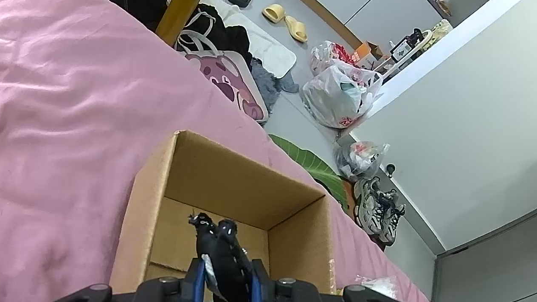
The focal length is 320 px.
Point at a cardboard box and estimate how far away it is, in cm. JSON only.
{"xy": [282, 215], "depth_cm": 31.1}
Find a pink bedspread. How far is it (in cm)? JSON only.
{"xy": [34, 98], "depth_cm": 26.2}
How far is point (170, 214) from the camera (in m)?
0.292
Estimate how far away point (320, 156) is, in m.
1.229
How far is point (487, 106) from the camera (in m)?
0.888
